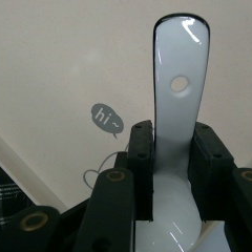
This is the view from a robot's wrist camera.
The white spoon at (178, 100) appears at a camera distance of 7.5 cm.
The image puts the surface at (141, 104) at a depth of 18.3 cm.
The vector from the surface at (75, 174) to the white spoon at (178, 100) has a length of 13.6 cm.
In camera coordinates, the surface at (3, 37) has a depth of 21.8 cm.
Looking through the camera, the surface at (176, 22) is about 6.9 cm away.
